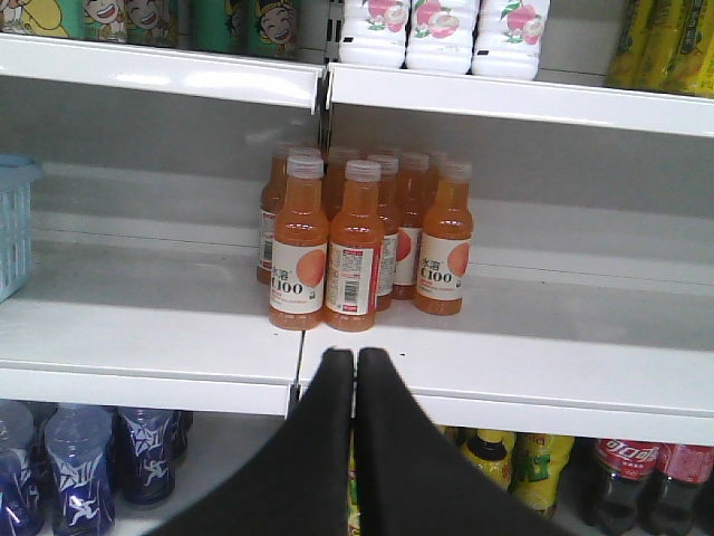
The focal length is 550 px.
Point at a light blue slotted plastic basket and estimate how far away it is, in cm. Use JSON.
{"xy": [18, 170], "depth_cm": 60.5}
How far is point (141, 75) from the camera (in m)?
0.437
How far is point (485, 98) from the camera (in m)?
0.447
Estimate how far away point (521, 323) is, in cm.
72.5
